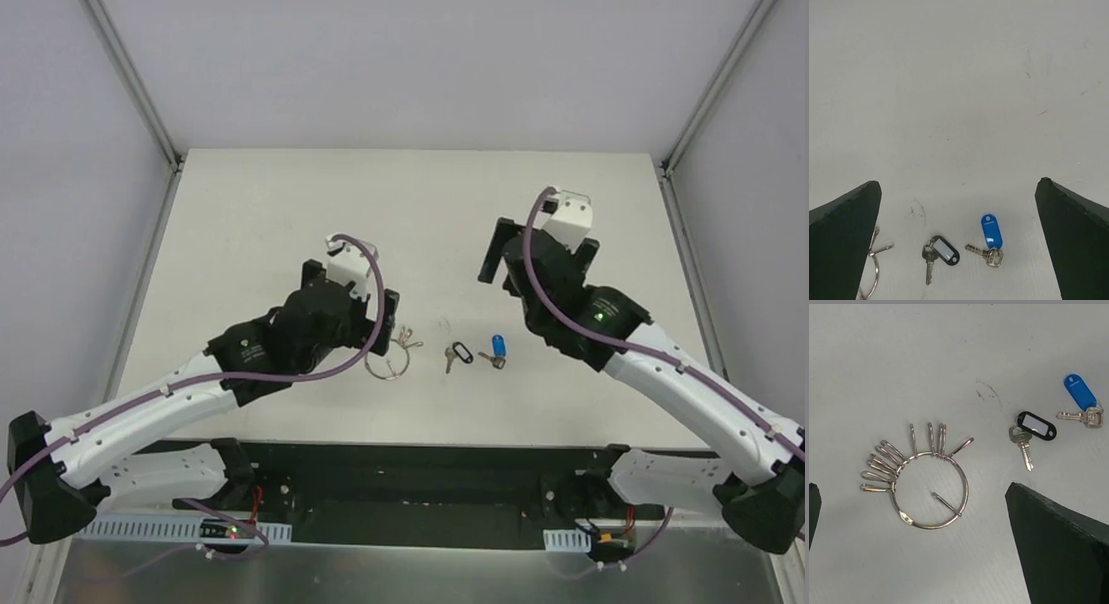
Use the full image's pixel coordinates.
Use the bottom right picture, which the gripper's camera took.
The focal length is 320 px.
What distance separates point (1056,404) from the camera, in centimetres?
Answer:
38.5 centimetres.
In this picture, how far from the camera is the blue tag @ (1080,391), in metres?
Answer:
0.390 metres.
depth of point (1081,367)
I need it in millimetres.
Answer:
400 millimetres.
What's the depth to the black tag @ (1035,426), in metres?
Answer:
0.371 metres.
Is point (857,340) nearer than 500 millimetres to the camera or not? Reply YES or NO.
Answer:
YES.
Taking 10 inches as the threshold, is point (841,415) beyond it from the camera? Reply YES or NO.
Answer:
YES.
